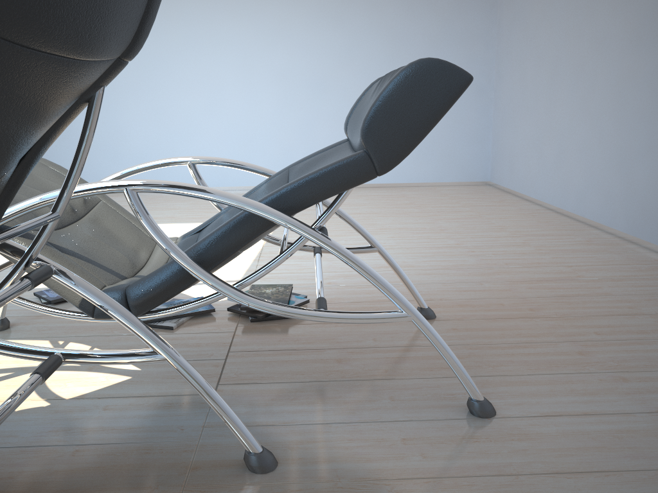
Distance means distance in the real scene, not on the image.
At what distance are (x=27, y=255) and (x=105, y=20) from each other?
21.5 inches

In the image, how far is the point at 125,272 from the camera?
5.84ft

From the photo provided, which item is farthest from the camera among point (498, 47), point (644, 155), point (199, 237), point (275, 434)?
point (498, 47)

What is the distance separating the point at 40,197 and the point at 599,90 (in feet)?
12.2

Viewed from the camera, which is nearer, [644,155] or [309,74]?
[644,155]

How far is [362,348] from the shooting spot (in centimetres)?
203

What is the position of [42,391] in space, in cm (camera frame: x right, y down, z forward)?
(-88, 45, 175)

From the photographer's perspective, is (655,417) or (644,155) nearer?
(655,417)

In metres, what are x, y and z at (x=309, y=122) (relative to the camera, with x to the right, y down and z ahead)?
(-0.21, -1.34, 6.13)

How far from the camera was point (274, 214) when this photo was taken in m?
1.43

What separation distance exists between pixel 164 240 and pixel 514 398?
3.56 ft

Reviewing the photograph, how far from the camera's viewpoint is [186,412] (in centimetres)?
162

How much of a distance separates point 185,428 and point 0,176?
869 mm

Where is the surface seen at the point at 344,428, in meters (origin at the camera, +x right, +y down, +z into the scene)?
(0.04, 0.49, 1.52)

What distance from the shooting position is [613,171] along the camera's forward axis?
12.3 ft

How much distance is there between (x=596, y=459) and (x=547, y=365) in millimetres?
525

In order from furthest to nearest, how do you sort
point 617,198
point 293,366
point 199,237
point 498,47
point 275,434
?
point 498,47 → point 617,198 → point 199,237 → point 293,366 → point 275,434

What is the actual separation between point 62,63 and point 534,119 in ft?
15.9

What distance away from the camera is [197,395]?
1714 mm

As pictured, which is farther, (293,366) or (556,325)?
(556,325)

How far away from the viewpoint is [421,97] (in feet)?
4.60

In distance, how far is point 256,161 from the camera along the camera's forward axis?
244 inches

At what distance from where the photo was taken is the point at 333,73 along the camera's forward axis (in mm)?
6025
